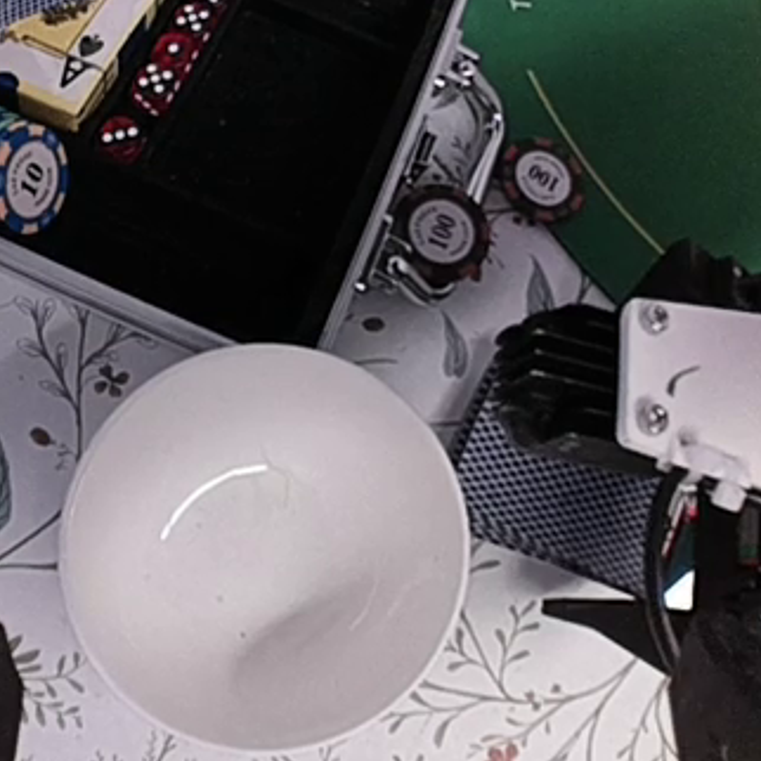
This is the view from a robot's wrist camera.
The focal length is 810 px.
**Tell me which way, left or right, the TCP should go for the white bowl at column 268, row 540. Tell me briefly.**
Left, I think.

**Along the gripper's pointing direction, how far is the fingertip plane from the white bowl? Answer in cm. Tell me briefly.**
About 13.7 centimeters along the axis.

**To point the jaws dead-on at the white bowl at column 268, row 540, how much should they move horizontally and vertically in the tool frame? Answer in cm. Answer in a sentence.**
The gripper should go 2.7 centimeters to the left and 11.3 centimeters down.

